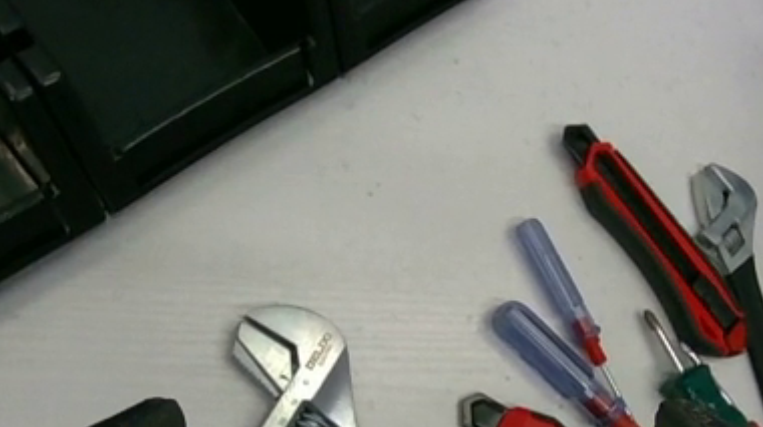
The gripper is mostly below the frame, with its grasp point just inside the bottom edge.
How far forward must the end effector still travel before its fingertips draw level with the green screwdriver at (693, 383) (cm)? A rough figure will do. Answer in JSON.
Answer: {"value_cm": 16}
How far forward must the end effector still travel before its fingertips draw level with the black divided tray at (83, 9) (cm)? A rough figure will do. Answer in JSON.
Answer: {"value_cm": 24}
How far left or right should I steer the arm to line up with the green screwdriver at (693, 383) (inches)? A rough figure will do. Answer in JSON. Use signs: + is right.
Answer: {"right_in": 5}
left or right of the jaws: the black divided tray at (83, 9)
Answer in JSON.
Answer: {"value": "left"}
